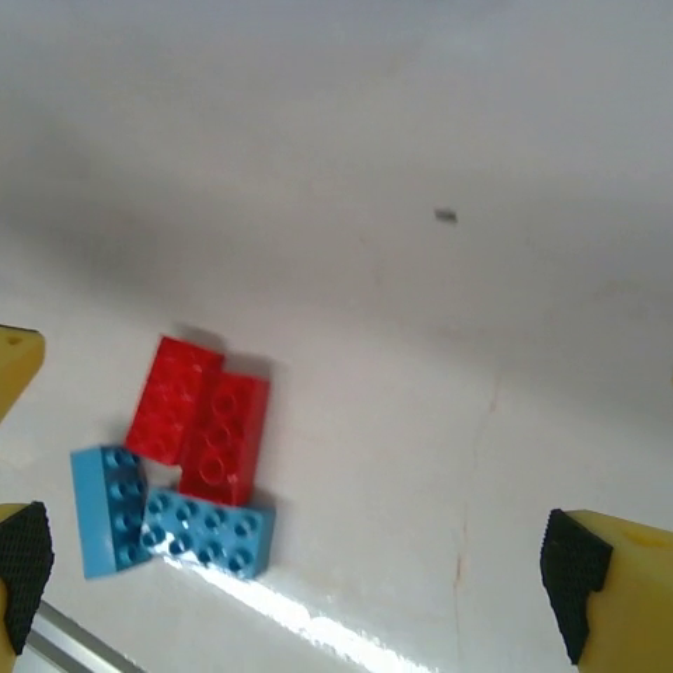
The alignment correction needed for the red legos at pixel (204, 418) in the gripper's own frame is 5 cm to the left and 9 cm down.
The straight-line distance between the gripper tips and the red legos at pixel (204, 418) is 19 cm.
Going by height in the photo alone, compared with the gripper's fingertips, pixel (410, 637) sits lower.
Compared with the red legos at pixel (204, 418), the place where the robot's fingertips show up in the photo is lower.
